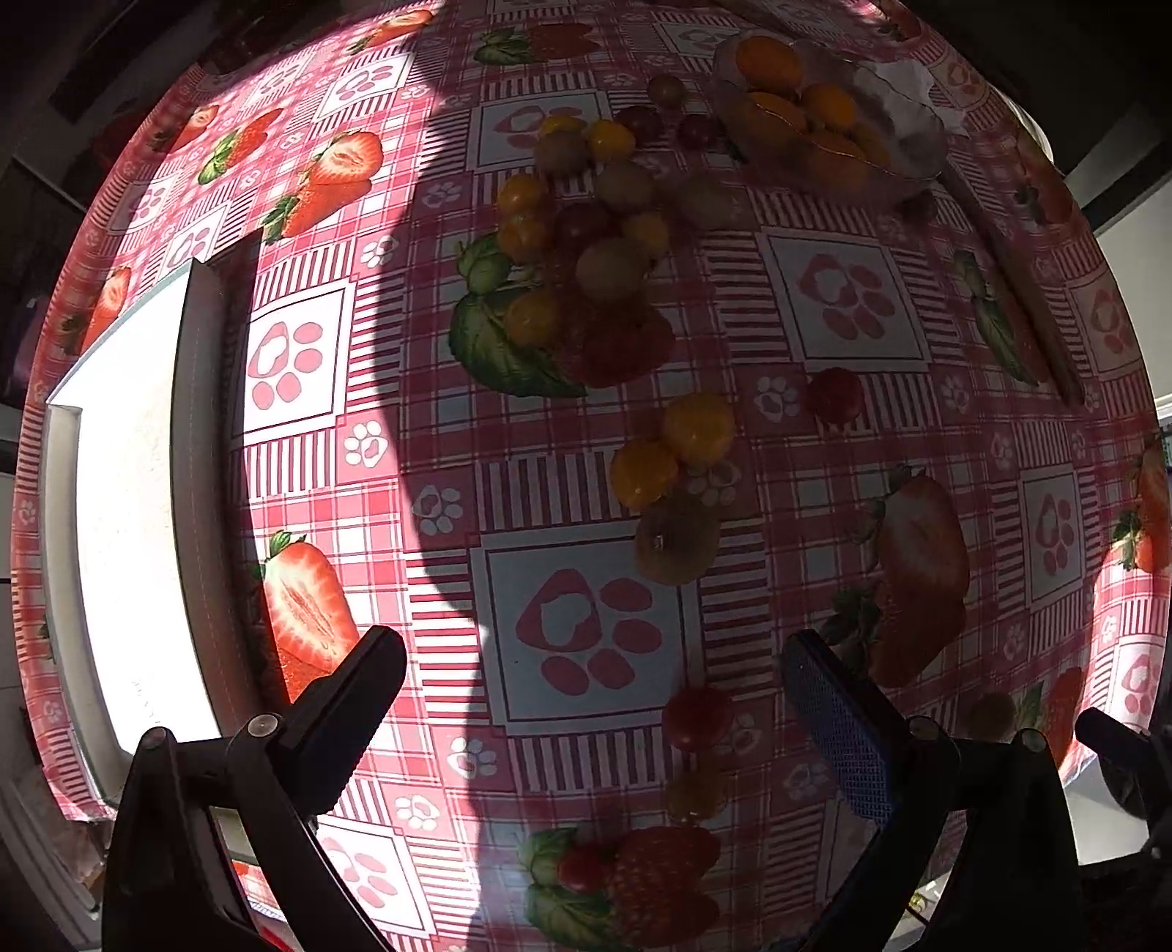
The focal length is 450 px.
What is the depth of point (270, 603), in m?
0.154
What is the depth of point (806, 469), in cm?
15.3
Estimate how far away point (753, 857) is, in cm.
13.6
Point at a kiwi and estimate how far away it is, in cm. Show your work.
Position in the image: (676, 539)
Endpoints: (662, 585), (691, 494)
Apparent span = sqrt((691 - 662)^2 + (585 - 494)^2) = 96 px
True span ≈ 3.0 cm
Depth = focal length * true span / apparent span = 450 * 3.0 / 96 = 14.1 cm
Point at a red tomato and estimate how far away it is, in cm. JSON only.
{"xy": [696, 718], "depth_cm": 13.0}
